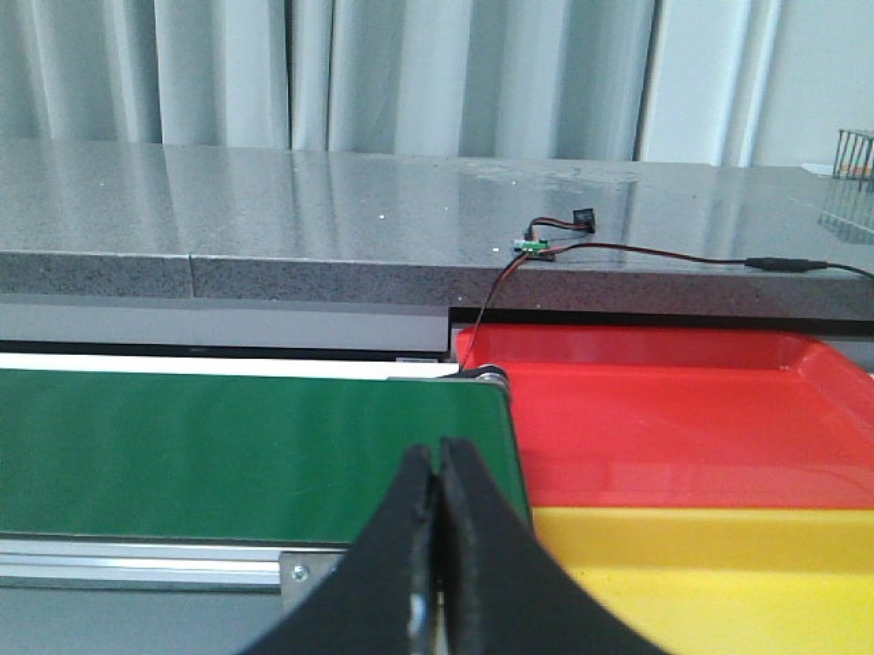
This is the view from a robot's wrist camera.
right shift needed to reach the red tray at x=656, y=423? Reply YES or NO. YES.
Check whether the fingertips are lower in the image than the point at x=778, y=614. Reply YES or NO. NO.
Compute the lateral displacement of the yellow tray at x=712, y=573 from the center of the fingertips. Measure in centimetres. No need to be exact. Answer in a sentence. Measured left/right from the fingertips, the yellow tray at x=712, y=573 sits 15 centimetres to the right.
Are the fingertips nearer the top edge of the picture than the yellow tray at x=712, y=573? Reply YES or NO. YES.
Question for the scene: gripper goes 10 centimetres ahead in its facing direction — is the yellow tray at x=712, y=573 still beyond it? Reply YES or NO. YES.
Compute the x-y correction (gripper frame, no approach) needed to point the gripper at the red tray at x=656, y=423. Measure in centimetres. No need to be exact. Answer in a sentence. To center the red tray at x=656, y=423 on the tool axis, the gripper moves 16 centimetres to the right and 19 centimetres down.
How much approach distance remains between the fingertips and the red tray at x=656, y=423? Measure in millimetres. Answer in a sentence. The along-axis distance from the fingertips to the red tray at x=656, y=423 works out to 357 millimetres.
